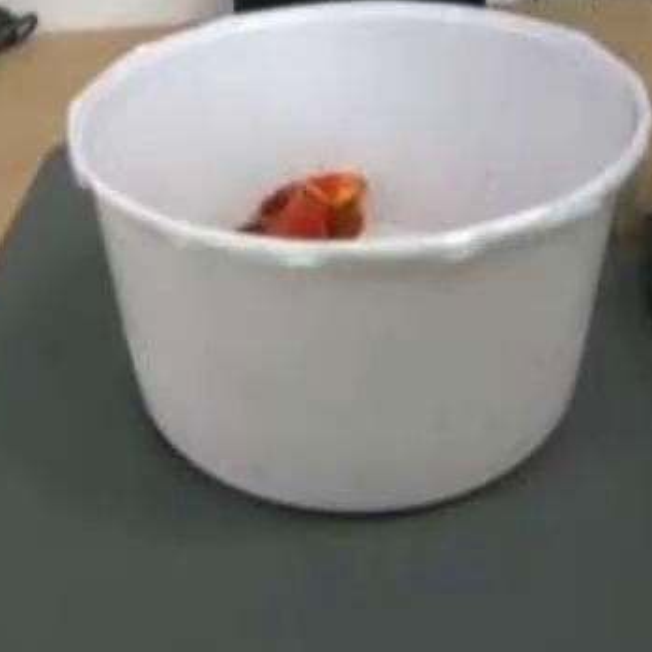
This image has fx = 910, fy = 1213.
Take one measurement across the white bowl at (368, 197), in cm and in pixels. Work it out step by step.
True span ≈ 21.9 cm
Opposite edges: (343, 3), (409, 506)
Apparent span = √((409 − 343)² + (506 − 3)²) = 507 px
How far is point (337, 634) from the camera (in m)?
0.288
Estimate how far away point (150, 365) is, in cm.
34.3
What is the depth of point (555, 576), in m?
0.297
